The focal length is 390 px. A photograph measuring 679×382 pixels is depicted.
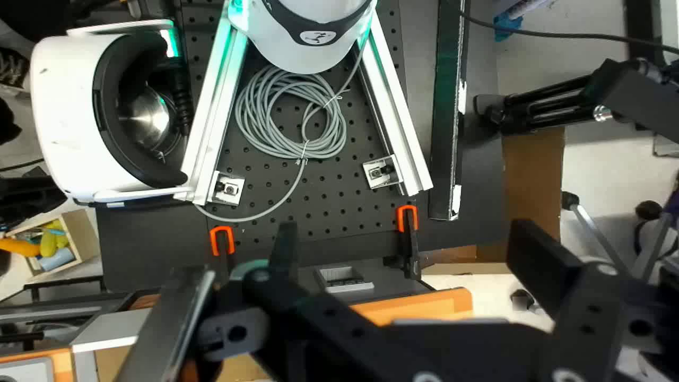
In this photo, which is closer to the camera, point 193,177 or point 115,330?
point 193,177

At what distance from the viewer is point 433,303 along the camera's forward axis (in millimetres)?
756

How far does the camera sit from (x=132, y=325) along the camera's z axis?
76.5 centimetres

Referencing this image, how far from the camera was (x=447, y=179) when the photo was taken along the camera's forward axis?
0.59 metres

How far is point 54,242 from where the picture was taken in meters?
1.03

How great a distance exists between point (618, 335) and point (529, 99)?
532 millimetres

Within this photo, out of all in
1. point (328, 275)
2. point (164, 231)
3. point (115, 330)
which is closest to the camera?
point (164, 231)

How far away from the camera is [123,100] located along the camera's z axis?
449 mm

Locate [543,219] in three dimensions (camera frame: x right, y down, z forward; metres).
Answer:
(0.551, 0.077, 1.044)

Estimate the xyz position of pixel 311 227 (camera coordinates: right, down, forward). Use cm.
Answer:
(-4.0, 5.3, 56.8)

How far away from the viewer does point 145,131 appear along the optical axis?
0.48 meters

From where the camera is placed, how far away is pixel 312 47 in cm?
40.3

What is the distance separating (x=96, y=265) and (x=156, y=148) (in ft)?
2.78

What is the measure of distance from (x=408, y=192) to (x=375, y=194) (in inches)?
2.03

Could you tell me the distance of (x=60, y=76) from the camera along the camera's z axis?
36.8 cm

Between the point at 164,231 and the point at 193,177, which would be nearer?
the point at 193,177

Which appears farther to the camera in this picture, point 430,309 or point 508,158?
point 508,158

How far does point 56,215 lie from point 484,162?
3.675 ft

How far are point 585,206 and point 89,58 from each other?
153.2cm

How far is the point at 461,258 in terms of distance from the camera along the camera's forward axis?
107.3cm

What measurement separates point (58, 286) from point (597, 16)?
1.83 meters

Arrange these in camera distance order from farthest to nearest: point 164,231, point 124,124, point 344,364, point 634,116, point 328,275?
point 328,275 → point 164,231 → point 124,124 → point 634,116 → point 344,364

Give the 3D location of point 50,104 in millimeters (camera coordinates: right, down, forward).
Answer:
(-272, -82, 367)
